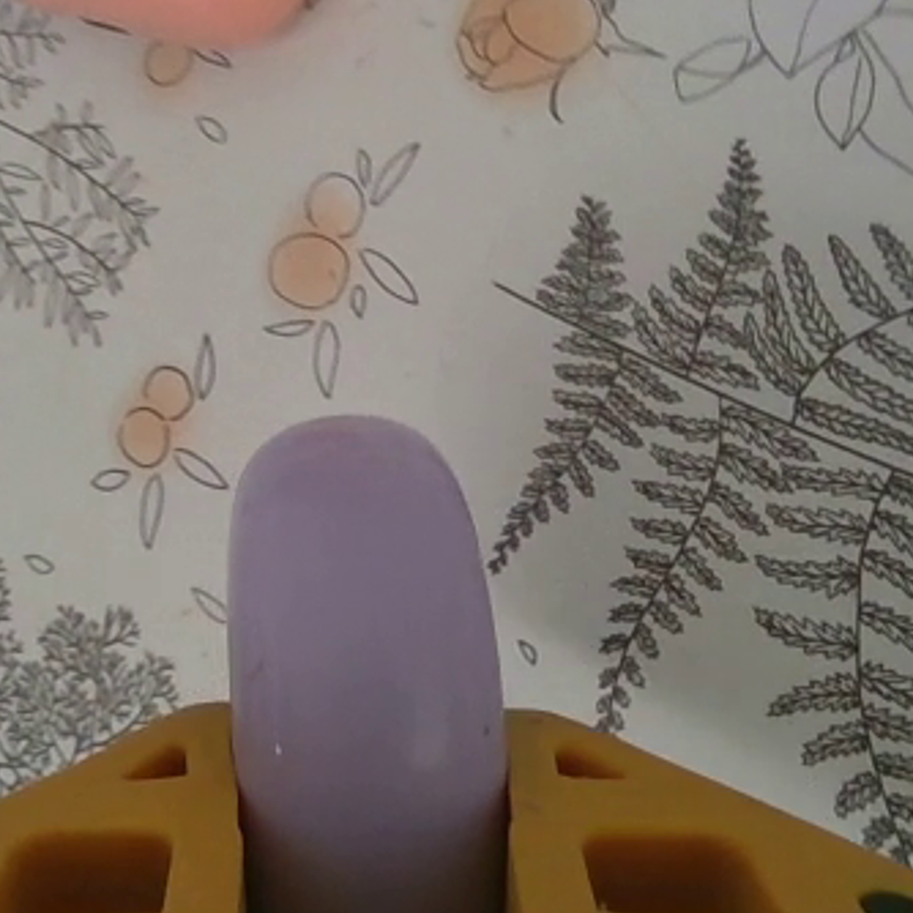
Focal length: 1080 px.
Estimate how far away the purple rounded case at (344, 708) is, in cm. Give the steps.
Actual span ~ 1.9 cm
Opposite edges: (230, 717), (500, 697)
Span in pixels = sqrt((500 - 230)**2 + (717 - 697)**2) = 271 px
Distance = focal length * actual span / span in pixels = 1080 * 1.9 / 271 = 7.6 cm
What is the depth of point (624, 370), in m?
0.14
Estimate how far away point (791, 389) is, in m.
0.13
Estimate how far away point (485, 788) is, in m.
0.07
